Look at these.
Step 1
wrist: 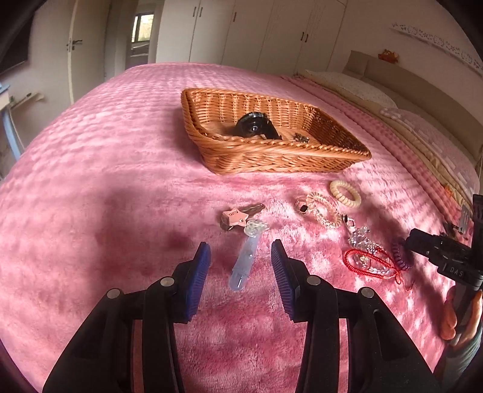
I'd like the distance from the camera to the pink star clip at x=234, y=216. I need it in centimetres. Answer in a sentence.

I'd say 16.4 centimetres.

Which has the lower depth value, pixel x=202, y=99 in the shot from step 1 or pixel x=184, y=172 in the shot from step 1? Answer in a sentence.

That would be pixel x=184, y=172 in the shot from step 1.

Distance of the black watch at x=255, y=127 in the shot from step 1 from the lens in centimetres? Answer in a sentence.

It's 24.3 centimetres away.

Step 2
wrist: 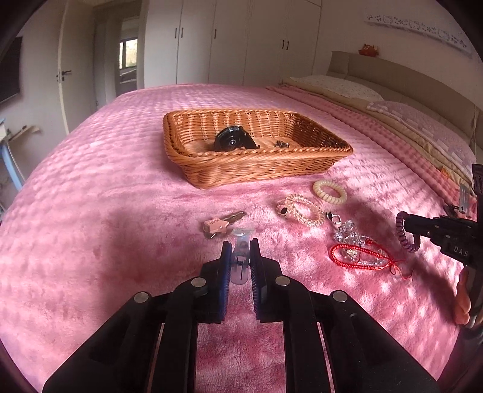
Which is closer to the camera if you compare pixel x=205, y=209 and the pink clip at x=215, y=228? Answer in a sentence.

The pink clip at x=215, y=228 is the nearer one.

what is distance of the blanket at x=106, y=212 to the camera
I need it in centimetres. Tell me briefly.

About 17.4 centimetres from the camera.

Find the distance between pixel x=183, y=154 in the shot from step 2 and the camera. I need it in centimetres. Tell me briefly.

17.5 centimetres or so.

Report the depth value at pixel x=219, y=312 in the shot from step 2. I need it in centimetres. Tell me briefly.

About 6.3 centimetres.

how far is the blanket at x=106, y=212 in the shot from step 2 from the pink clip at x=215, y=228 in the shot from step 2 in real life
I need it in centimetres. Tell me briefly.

Around 13.4 centimetres.

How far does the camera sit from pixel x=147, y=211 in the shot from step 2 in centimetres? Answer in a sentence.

It's 18.6 centimetres away.

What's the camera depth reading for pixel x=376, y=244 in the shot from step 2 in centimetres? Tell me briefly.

Roughly 18.4 centimetres from the viewpoint.

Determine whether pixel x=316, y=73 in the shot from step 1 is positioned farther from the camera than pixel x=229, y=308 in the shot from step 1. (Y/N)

Y

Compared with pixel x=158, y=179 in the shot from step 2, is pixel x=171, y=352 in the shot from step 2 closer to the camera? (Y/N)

Y

